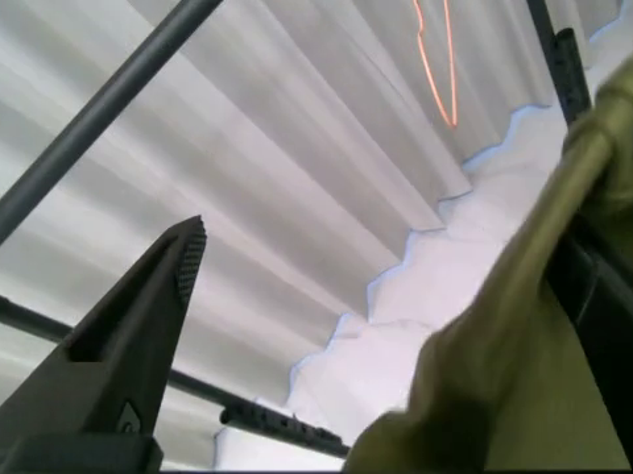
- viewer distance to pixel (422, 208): 4.6 ft
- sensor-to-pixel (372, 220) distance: 4.4 ft
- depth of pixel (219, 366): 4.2 ft
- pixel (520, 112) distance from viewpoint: 4.9 ft
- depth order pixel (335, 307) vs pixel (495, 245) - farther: pixel (335, 307)
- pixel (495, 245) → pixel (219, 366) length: 3.0 ft
